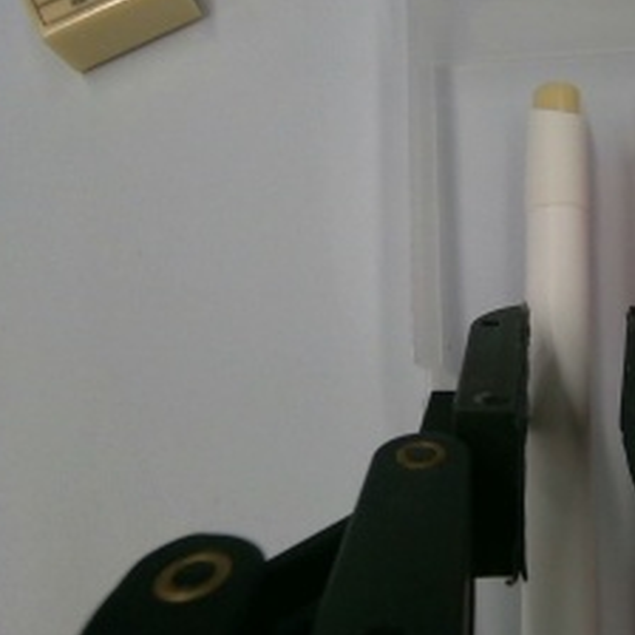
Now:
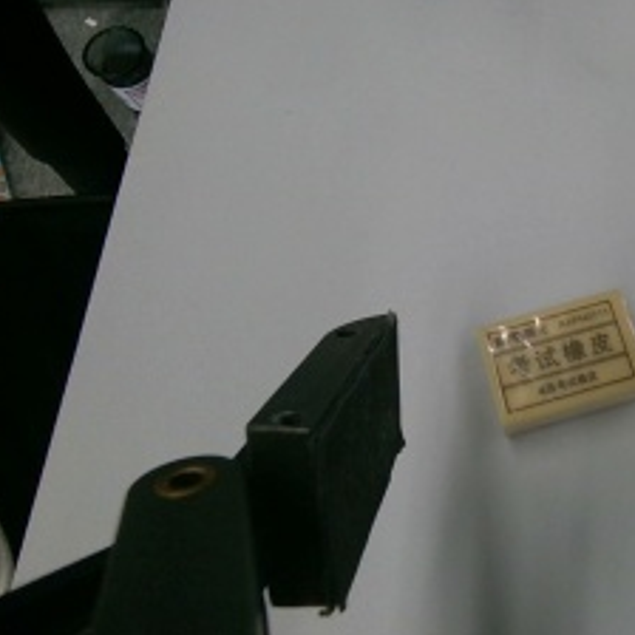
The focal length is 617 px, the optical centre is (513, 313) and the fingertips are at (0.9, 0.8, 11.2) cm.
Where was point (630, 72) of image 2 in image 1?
out of view
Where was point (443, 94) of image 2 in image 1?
out of view
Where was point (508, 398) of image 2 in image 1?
[43, 13]
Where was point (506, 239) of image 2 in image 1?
out of view
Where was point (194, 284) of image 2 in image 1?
out of view
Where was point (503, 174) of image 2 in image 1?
out of view
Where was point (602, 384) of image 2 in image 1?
out of view
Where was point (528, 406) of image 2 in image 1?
[63, 18]
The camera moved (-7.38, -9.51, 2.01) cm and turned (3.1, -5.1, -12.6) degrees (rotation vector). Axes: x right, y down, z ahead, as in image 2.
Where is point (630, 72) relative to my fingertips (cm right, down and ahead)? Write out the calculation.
Same point in image 1: out of view, so can't triangulate
Depth by eye ≈ 16.4 cm
Right of the camera = (x - centre x) · depth / focal length = (630 - 513) · 16.4 / 617 = 3.1 cm
Down from the camera = (y - centre y) · depth / focal length = (72 - 313) · 16.4 / 617 = -6.4 cm
From the fingertips = (right, down, depth) - fingertips = (3.1, -6.4, 16.4) - (0.9, 0.8, 11.2) = (2.2, -7.2, 5.2) cm
Between the fingers? no
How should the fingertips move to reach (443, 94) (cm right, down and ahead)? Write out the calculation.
Same point in image 1: out of view, so can't triangulate
Depth by eye ≈ 16.5 cm
Right of the camera = (x - centre x) · depth / focal length = (443 - 513) · 16.5 / 617 = -1.9 cm
Down from the camera = (y - centre y) · depth / focal length = (94 - 313) · 16.5 / 617 = -5.9 cm
From the fingertips = (right, down, depth) - fingertips = (-1.9, -5.9, 16.5) - (0.9, 0.8, 11.2) = (-2.8, -6.7, 5.3) cm
Between the fingers? no
